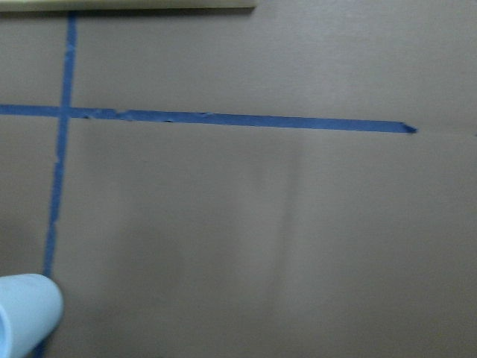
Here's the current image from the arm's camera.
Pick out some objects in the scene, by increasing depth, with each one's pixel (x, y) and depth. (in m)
1. light blue cup: [31, 305], 0.264 m
2. blue tape: [140, 115], 0.320 m
3. blue tape: [28, 110], 0.324 m
4. blue tape: [68, 68], 0.325 m

